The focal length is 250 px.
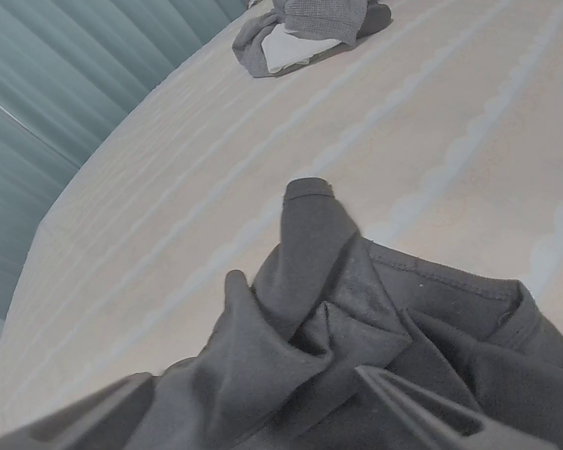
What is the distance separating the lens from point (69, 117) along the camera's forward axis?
1.044 meters

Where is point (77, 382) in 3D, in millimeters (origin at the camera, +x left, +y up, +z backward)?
(224, -175, -196)

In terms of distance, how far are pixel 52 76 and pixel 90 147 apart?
1.493 feet

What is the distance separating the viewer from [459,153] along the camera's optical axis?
0.492 feet

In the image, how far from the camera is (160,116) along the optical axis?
1.842 feet

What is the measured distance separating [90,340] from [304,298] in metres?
0.265

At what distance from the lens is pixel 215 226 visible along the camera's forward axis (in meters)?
0.220

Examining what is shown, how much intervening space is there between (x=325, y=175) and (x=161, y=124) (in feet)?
1.540

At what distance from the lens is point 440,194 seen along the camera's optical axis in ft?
0.470

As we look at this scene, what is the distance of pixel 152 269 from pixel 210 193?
0.099 metres

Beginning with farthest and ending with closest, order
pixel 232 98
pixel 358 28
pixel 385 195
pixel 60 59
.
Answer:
pixel 60 59 > pixel 232 98 > pixel 358 28 > pixel 385 195

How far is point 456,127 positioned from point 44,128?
66.45 inches

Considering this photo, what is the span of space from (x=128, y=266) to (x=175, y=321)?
0.413 feet

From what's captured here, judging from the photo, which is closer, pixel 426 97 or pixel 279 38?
pixel 426 97

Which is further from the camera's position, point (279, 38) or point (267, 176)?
point (279, 38)

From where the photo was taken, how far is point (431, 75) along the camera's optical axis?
20.0cm

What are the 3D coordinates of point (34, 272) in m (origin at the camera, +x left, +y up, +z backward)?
(0.730, -0.131, -0.534)

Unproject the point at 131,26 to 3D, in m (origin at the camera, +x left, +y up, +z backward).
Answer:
(0.726, 1.047, -0.979)

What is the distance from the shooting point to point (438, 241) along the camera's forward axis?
130 mm

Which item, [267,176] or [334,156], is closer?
[334,156]

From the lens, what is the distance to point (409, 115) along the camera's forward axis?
186mm

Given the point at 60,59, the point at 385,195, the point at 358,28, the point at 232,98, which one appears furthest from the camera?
the point at 60,59

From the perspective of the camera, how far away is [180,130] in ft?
1.352
